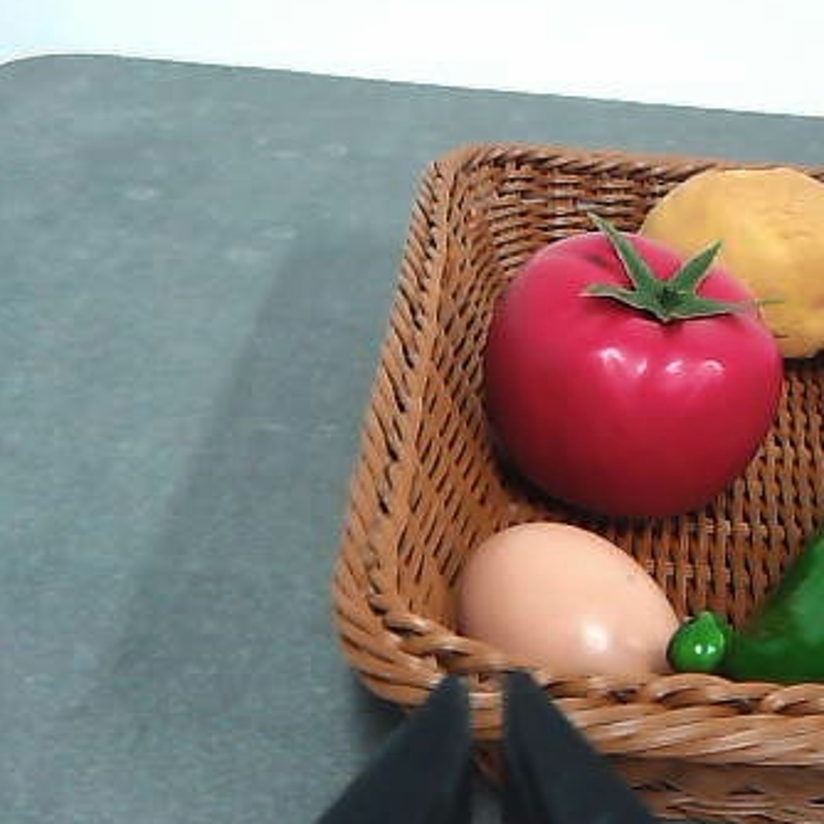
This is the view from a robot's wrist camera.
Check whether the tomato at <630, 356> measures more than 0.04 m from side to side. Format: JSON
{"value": true}
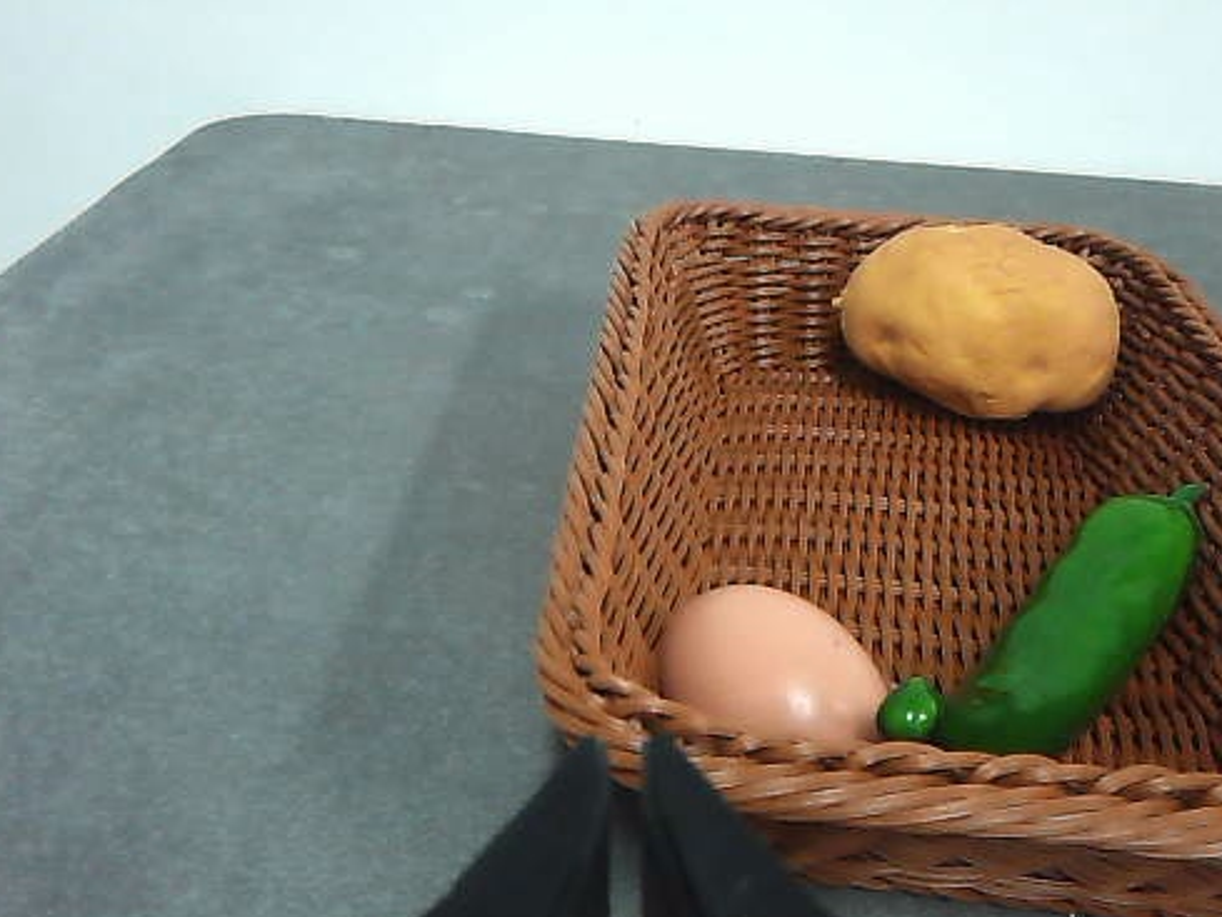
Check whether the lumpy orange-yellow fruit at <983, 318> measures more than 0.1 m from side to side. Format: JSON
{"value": false}
